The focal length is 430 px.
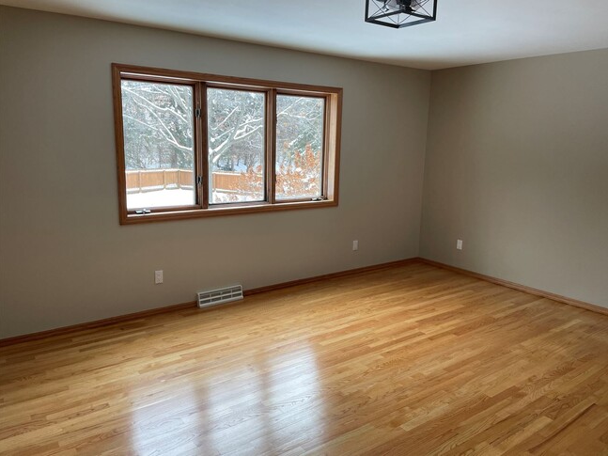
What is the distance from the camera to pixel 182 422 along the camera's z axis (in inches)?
91.9

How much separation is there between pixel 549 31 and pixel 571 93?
3.39ft

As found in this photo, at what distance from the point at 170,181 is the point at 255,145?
3.07 feet

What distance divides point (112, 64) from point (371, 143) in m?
2.84

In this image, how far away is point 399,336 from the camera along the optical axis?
3.48 m

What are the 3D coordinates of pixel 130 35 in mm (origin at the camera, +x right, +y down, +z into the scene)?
(-1352, -1498, 3374)

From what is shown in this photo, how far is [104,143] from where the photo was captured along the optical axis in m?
3.39

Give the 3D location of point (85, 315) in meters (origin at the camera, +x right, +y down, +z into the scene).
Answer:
(-1.76, 0.70, 3.48)

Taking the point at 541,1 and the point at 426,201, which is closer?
the point at 541,1

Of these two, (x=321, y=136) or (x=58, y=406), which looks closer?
(x=58, y=406)

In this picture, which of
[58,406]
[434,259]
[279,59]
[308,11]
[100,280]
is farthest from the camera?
[434,259]

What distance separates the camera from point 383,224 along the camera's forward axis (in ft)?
17.6

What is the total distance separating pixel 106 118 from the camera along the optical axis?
3.38m

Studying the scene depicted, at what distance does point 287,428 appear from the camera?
2.30m

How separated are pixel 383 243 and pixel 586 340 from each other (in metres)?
2.43

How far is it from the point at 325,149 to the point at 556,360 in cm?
296

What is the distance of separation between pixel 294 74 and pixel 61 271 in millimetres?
2730

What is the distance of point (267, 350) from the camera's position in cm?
318

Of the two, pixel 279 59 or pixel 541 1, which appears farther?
pixel 279 59

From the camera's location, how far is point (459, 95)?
504 centimetres

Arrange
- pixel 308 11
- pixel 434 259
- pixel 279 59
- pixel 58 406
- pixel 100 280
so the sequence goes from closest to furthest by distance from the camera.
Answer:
pixel 58 406 → pixel 308 11 → pixel 100 280 → pixel 279 59 → pixel 434 259

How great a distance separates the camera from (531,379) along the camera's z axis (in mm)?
2851

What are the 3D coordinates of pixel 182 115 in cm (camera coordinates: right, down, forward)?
(-107, -99, 383)
